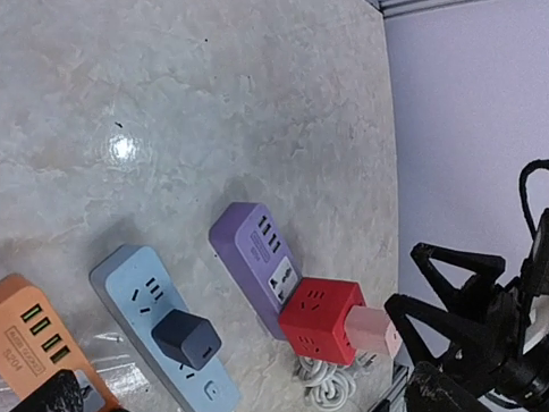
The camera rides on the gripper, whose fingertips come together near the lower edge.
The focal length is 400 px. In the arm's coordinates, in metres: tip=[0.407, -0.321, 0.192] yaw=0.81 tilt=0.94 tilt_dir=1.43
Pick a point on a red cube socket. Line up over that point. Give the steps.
Red cube socket: pixel (313, 314)
Going straight down, the gripper lands at: (36, 298)
Offset right in the image ≈ 0.226 m
Offset up in the image ≈ -0.049 m
Image right, in the arm's axes = (cos(yaw), sin(yaw)) = (cos(0.81), sin(0.81)) = (0.689, 0.724)
Image up, in the arm's axes = (-sin(yaw), cos(yaw)) = (-0.724, 0.689)
Move = offset right * image right + offset up * image up = 0.226 * (0.689, 0.724) + (-0.049) * (-0.724, 0.689) = (0.191, 0.130) m
Goal = tip + move = (0.407, -0.321) + (0.191, 0.130) = (0.598, -0.191) m
Length of the move = sqrt(0.191^2 + 0.130^2) = 0.231 m
Lined up before moving (within 0.02 m)? 0.231 >= 0.02, so no
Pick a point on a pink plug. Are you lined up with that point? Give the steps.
Pink plug: pixel (371, 331)
Going straight down, the gripper lands at: (36, 298)
Offset right in the image ≈ 0.235 m
Offset up in the image ≈ -0.060 m
Image right, in the arm's axes = (cos(yaw), sin(yaw)) = (cos(0.81), sin(0.81)) = (0.689, 0.724)
Image up, in the arm's axes = (-sin(yaw), cos(yaw)) = (-0.724, 0.689)
Move = offset right * image right + offset up * image up = 0.235 * (0.689, 0.724) + (-0.060) * (-0.724, 0.689) = (0.205, 0.129) m
Goal = tip + move = (0.407, -0.321) + (0.205, 0.129) = (0.612, -0.192) m
Length of the move = sqrt(0.205^2 + 0.129^2) = 0.242 m
Lined up (within 0.02 m)? 0.242 >= 0.02, so no
